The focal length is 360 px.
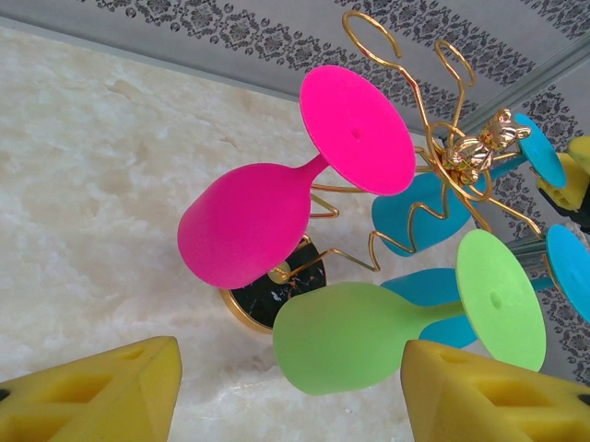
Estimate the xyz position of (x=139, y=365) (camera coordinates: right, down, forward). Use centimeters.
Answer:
(-3.1, 2.9, 7.4)

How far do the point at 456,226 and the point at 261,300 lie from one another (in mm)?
236

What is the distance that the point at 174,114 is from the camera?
50.9cm

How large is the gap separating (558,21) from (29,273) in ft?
2.970

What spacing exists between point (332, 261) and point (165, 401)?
478 millimetres

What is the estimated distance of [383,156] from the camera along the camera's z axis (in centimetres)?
18.4

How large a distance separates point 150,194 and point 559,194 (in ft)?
1.455

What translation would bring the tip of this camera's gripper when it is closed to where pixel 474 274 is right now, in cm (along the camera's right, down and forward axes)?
(9.2, -0.9, 8.6)

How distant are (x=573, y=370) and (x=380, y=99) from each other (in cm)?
81.7

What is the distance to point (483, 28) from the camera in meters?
0.638

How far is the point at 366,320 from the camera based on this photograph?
23.8 centimetres

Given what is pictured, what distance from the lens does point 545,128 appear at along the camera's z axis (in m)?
0.775

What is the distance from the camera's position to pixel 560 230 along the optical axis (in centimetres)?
26.2

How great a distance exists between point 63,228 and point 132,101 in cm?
20.0

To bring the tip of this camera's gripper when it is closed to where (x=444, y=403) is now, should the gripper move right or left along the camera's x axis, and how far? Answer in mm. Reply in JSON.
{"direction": "right", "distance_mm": 30}

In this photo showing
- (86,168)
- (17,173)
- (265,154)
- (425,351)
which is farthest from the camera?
(265,154)

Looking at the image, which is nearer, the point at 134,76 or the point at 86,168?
the point at 86,168

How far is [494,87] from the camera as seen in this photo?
806 millimetres

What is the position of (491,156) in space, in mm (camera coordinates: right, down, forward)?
(138, -46, 244)

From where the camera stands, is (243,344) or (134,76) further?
(134,76)

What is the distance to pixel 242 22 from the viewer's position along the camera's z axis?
53.4 centimetres

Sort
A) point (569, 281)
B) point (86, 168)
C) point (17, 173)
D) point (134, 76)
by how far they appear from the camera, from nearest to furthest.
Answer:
point (569, 281)
point (17, 173)
point (86, 168)
point (134, 76)

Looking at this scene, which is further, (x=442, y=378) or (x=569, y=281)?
(x=569, y=281)

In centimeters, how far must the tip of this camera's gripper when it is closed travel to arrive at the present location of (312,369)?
18.4

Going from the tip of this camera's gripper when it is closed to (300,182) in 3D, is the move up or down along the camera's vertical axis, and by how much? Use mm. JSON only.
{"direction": "up", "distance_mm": 59}

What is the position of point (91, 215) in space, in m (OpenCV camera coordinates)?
(-0.217, -0.010, 0.396)

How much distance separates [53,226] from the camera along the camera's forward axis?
1.218 feet
